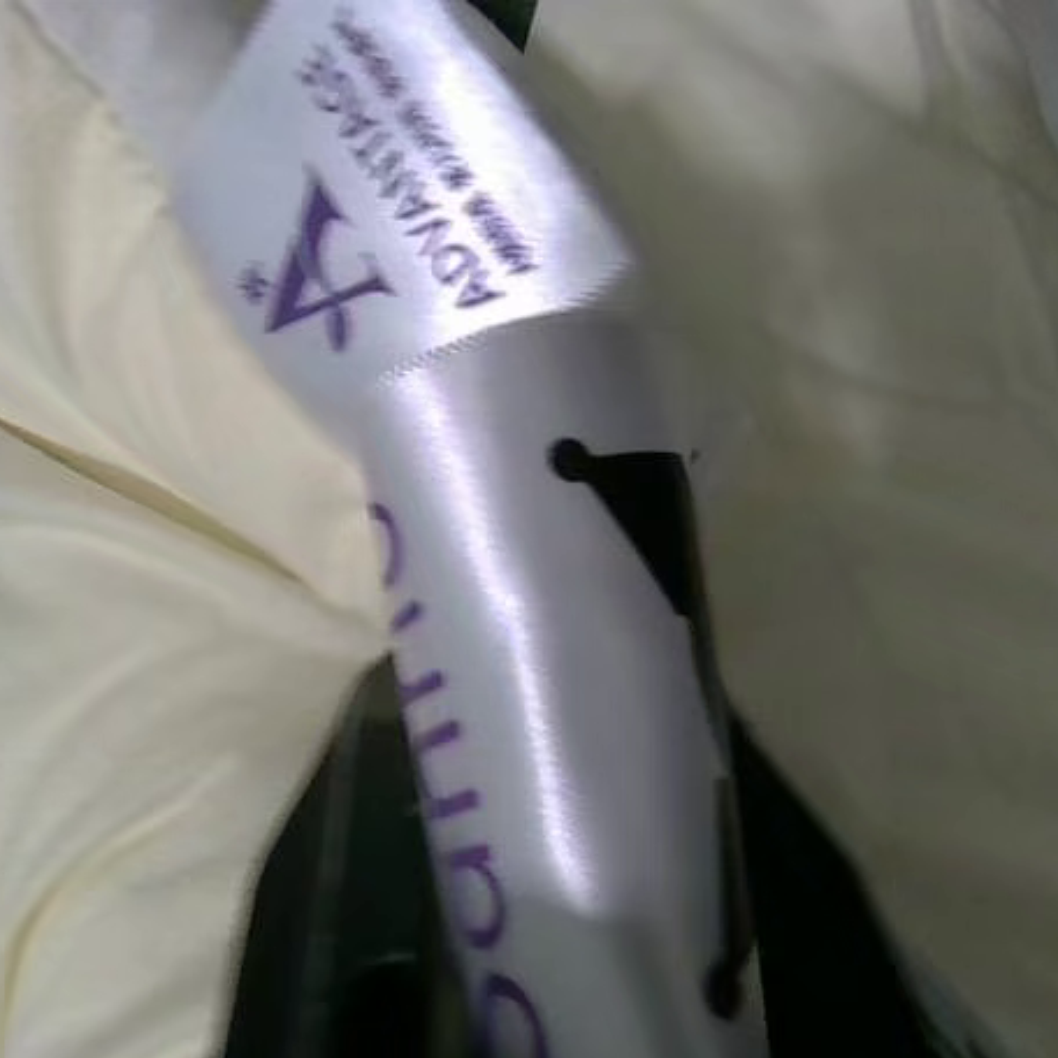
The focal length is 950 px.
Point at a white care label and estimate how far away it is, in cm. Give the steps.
Position in the image: (381, 207)
Edge pixels: (223, 297), (514, 95)
Size in the image = sqrt((514 - 223)**2 + (297 - 95)**2) = 354 px
Real size ~ 2.8 cm
Distance from the camera = focal length * real size / size in the image = 950 * 2.8 / 354 = 7.5 cm
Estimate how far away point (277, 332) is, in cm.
7.5
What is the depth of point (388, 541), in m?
0.069
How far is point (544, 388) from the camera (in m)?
0.066
